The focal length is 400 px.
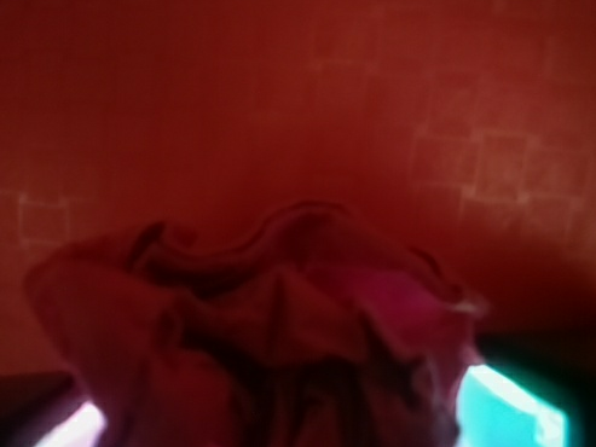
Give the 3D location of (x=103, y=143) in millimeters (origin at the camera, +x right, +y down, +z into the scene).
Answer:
(-32, -13, 64)

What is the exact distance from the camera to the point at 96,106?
0.063 metres

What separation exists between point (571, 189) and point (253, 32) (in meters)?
0.055

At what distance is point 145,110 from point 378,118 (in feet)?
0.122

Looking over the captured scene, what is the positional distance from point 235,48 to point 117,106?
2.1 centimetres

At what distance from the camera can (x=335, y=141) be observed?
6.2 cm

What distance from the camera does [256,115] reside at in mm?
63

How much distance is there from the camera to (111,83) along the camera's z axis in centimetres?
6.3

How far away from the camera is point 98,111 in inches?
2.50

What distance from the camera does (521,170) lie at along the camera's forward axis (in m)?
0.061

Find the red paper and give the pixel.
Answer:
(273, 361)

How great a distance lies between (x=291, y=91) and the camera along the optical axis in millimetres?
63

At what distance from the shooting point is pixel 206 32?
6.2 centimetres

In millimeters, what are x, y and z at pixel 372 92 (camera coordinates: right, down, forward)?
(12, -20, 62)
